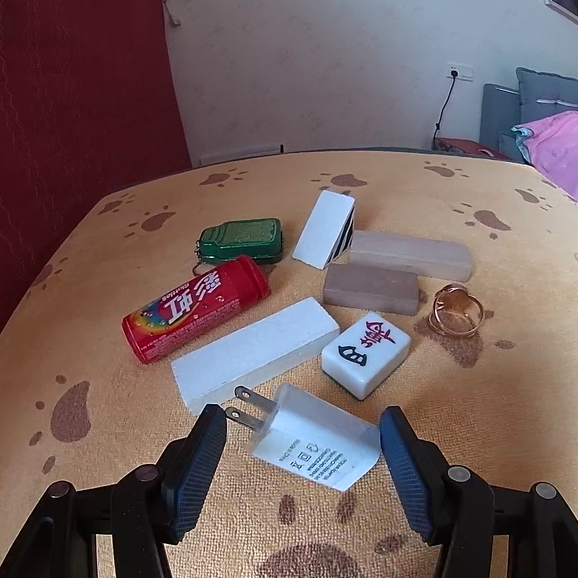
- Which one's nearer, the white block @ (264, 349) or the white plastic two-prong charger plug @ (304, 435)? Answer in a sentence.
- Checking the white block @ (264, 349) against the white plastic two-prong charger plug @ (304, 435), the one with less depth is the white plastic two-prong charger plug.
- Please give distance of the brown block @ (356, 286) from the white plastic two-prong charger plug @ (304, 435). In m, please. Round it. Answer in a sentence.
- The vector from the brown block @ (356, 286) to the white plastic two-prong charger plug @ (304, 435) has a length of 0.11 m.
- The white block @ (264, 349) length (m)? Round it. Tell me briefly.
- Physically, the white block @ (264, 349) is about 0.09 m in length.
